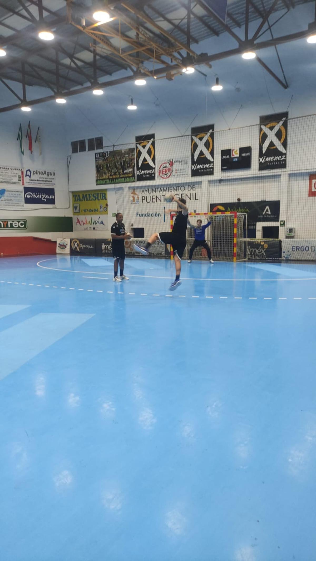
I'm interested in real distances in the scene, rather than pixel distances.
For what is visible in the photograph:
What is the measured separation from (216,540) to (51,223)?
24.3 meters

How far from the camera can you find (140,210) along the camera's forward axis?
22.8 meters

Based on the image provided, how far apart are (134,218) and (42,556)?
2198 centimetres

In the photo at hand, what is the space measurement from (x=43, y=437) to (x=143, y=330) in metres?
3.04

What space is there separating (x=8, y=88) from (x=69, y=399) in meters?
20.6

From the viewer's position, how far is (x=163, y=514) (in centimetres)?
206

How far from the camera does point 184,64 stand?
13.7 metres

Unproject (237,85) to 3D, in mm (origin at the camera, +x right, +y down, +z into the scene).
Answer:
(4027, -9857, 18266)

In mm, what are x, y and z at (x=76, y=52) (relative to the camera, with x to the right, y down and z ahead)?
(-4025, -11280, 17844)

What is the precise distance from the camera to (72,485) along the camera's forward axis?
2.31 metres

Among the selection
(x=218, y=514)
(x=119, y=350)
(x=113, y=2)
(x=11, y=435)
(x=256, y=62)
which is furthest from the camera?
(x=256, y=62)

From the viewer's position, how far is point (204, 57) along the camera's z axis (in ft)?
45.7

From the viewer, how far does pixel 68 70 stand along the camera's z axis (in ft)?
65.5

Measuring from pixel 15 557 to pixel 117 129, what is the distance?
23900mm

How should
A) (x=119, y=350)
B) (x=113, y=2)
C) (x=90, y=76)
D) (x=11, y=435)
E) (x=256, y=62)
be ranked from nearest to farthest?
(x=11, y=435)
(x=119, y=350)
(x=113, y=2)
(x=256, y=62)
(x=90, y=76)

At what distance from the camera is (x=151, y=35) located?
15.8 meters

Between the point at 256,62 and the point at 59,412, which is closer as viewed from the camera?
the point at 59,412

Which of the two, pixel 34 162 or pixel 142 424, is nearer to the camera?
pixel 142 424

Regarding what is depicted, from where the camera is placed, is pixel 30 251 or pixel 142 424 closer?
pixel 142 424

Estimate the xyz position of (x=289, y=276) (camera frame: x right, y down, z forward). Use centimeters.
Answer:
(423, -12, 1162)

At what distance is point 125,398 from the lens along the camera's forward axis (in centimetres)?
346

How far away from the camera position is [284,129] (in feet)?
57.7

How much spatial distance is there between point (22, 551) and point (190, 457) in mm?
1181
